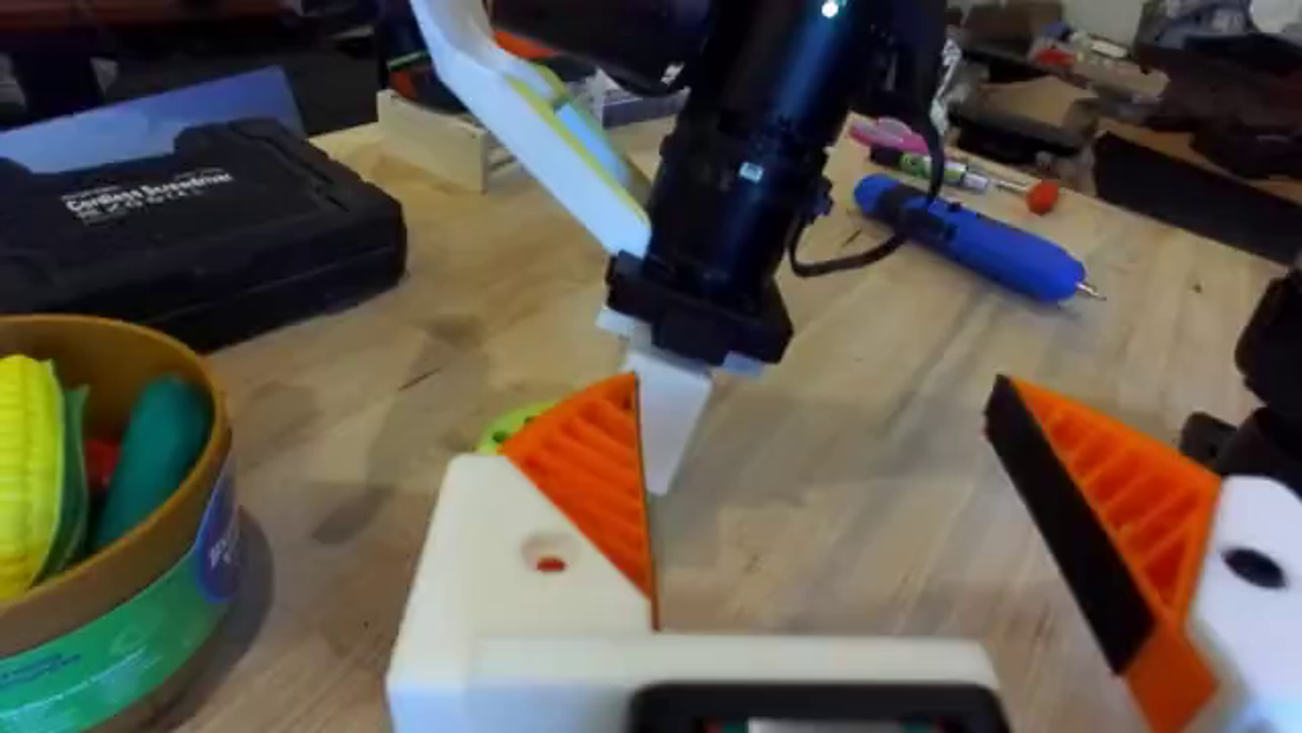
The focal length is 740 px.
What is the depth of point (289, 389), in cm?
40.0
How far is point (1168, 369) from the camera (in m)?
0.560
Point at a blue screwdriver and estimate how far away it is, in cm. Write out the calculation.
Position in the image: (991, 247)
Edge pixels: (864, 182), (1097, 298)
Size in the image = √((1097 − 864)² + (298 − 182)²) = 260 px
Actual size ≈ 22.2 cm
Depth = focal length × actual size ÷ size in the image = 740 × 22.2 ÷ 260 = 63.2 cm
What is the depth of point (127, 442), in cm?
24.5
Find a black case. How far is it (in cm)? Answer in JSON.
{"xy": [218, 241], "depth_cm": 39.3}
